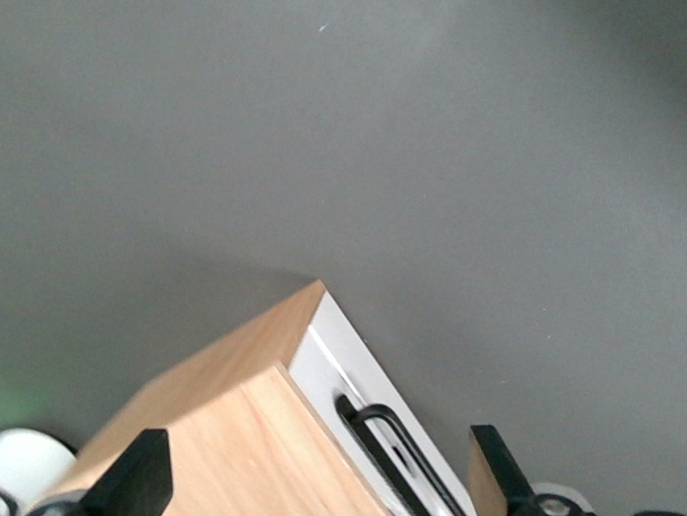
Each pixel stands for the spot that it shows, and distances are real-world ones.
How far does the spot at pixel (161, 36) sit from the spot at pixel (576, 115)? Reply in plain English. In the real scene, the spot at pixel (576, 115) and the spot at pixel (161, 36) are separated by 416 millimetres, point to point.
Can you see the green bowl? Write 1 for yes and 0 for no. 0
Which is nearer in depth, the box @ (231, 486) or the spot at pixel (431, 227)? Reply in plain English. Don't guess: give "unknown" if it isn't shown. The box @ (231, 486) and the spot at pixel (431, 227) differ in depth, and the closer of them is the box @ (231, 486).
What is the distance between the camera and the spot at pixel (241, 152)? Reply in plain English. Looking through the camera, the spot at pixel (241, 152) is about 534 millimetres away.
